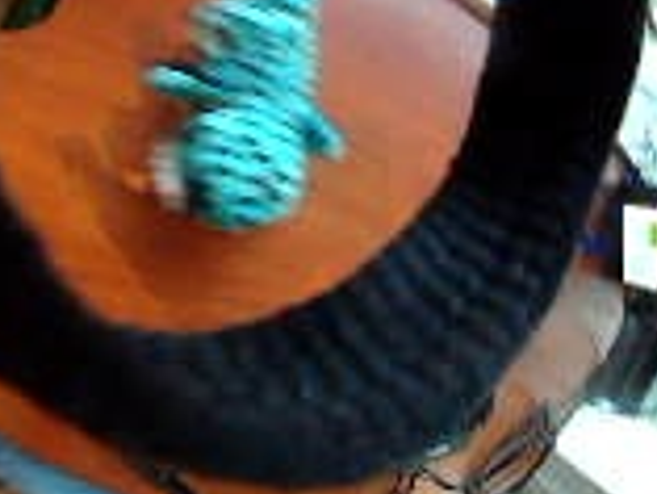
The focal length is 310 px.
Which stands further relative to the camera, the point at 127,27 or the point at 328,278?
the point at 328,278

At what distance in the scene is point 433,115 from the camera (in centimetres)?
23.3

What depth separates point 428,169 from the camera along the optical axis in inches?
9.65

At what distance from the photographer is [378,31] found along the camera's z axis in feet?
0.655

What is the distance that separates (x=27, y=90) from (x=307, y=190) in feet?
0.714

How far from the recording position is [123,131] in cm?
17.2

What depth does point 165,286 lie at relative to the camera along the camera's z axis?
21.1cm

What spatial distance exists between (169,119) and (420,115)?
0.187 metres

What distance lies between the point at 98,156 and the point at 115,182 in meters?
0.021

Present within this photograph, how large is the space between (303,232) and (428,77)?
15.7cm

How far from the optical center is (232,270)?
0.222m

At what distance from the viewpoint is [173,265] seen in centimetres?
20.9

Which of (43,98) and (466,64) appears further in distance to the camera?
(466,64)

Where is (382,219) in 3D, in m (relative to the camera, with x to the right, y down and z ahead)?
(0.042, -0.020, 0.244)

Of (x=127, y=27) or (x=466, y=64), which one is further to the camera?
(x=466, y=64)

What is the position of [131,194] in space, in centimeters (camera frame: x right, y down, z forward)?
(-13.2, -3.1, 18.7)

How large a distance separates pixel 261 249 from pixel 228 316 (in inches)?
2.28

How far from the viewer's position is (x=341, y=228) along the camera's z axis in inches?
9.28

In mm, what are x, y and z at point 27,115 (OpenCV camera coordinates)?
(-208, -80, 144)

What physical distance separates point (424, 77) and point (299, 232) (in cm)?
15.6

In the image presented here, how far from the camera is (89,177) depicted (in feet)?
0.573
